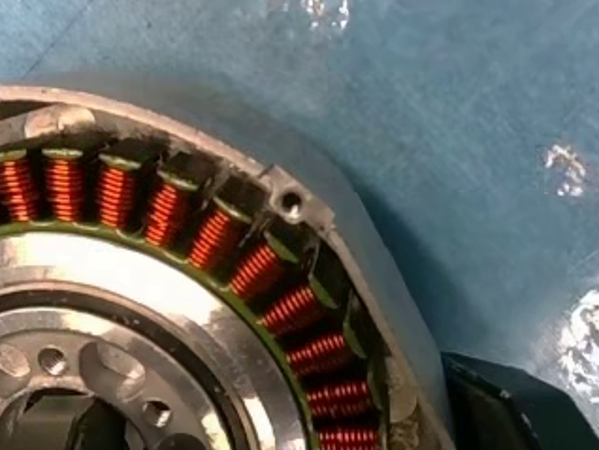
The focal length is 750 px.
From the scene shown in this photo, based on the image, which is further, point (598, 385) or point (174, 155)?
point (598, 385)

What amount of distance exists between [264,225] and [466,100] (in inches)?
1.34

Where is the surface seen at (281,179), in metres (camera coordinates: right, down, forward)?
(-0.002, -0.005, 0.081)

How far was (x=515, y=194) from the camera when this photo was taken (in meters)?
0.105

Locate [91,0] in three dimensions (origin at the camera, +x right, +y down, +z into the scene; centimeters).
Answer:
(-2.9, -3.1, 10.4)

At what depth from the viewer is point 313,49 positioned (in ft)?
0.335

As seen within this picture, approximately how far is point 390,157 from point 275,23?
0.078 ft

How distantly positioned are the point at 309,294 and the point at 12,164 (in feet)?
0.122

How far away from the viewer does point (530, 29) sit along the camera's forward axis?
9.8 cm

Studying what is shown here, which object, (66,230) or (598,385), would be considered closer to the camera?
(66,230)

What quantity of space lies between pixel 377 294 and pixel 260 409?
20 millimetres

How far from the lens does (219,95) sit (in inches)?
4.09

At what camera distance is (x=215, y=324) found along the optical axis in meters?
0.087

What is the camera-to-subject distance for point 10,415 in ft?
0.305

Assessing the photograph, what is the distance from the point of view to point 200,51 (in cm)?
10.5

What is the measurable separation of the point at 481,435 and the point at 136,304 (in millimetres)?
44

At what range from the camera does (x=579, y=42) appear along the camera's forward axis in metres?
0.098

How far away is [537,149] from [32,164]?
2.53 inches

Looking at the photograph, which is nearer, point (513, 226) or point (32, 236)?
point (32, 236)

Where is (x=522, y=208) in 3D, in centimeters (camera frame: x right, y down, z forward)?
(3.0, -0.2, 10.5)

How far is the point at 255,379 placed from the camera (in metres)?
0.089
